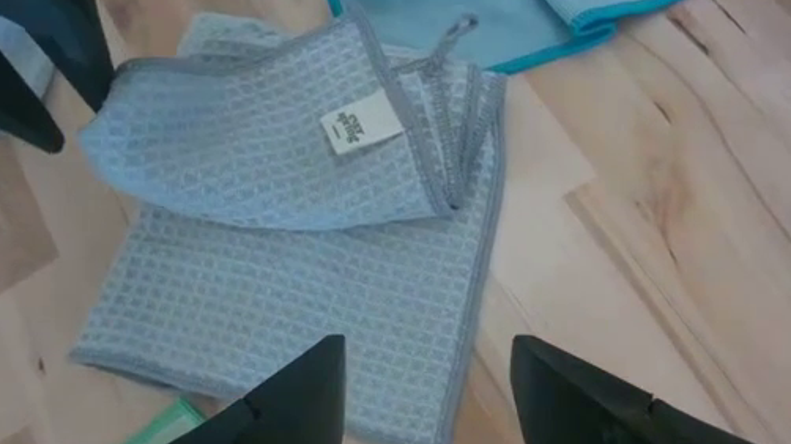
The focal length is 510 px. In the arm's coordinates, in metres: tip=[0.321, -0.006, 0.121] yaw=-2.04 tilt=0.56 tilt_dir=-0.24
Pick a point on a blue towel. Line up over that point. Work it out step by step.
Blue towel: at (547, 18)
Where the gripper would land: (442, 359)
Offset right in the picture ≈ 0.059 m
Offset up in the picture ≈ 0.174 m
Picture right, in the arm's axes = (cos(yaw), sin(yaw)) = (cos(-2.04), sin(-2.04)) = (-0.452, -0.892)
Picture up, in the arm's axes = (-sin(yaw), cos(yaw)) = (0.892, -0.452)
Move = offset right · picture right + offset up · picture up = 0.059 · (-0.452, -0.892) + 0.174 · (0.892, -0.452) = (0.129, -0.131) m
Goal = tip + move = (0.321, -0.006) + (0.129, -0.131) = (0.450, -0.137) m
Distance to move = √(0.129² + (-0.131)²) = 0.184 m
Lined up to begin with (within 0.02 m)? 0.184 ≥ 0.02, so no
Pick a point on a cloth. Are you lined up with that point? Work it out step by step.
Cloth: at (300, 241)
Where the gripper would land: (442, 359)
Offset right in the picture ≈ -0.069 m
Offset up in the picture ≈ 0.059 m
Picture right, in the arm's axes = (cos(yaw), sin(yaw)) = (cos(-2.04), sin(-2.04)) = (-0.452, -0.892)
Picture up, in the arm's axes = (-sin(yaw), cos(yaw)) = (0.892, -0.452)
Move = offset right · picture right + offset up · picture up = -0.069 · (-0.452, -0.892) + 0.059 · (0.892, -0.452) = (0.084, 0.035) m
Goal = tip + move = (0.321, -0.006) + (0.084, 0.035) = (0.405, 0.029) m
Distance to move = √(0.084² + 0.035²) = 0.091 m
Lined up (within 0.02 m)? 0.091 ≥ 0.02, so no
